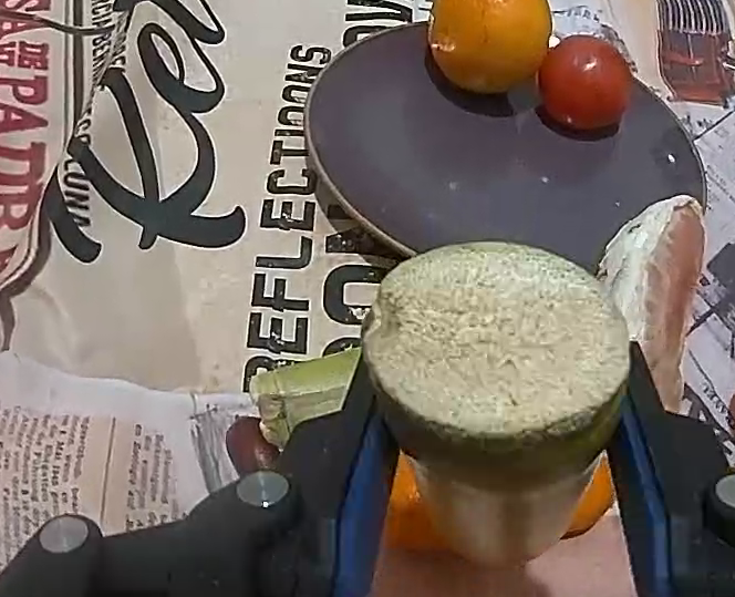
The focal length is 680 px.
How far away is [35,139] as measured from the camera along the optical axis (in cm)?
30.5

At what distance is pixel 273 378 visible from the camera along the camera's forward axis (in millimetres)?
220

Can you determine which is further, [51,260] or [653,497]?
[51,260]

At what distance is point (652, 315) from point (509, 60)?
0.150 m

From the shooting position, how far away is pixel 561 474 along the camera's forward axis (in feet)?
0.318

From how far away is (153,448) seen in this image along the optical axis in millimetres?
234

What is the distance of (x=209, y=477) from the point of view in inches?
9.08

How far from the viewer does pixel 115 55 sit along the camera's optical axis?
317 mm

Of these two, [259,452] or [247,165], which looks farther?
[247,165]

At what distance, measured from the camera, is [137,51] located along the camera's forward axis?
319mm

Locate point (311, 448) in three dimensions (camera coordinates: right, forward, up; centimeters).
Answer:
(-0.8, 9.5, -2.1)

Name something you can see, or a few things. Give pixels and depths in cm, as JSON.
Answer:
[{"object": "dark plate", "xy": [462, 161], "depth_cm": 31.7}, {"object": "large peeled citrus segment", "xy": [661, 271], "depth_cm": 23.5}, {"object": "tomato", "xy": [583, 83], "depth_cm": 31.1}]

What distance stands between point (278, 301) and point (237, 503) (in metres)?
0.191

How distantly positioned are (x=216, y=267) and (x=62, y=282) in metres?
0.066

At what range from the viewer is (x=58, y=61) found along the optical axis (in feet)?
1.096

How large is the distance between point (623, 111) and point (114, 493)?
294 mm

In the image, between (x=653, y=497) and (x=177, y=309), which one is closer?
(x=653, y=497)

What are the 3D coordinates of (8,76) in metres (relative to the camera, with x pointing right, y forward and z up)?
(-0.194, 0.309, 0.104)
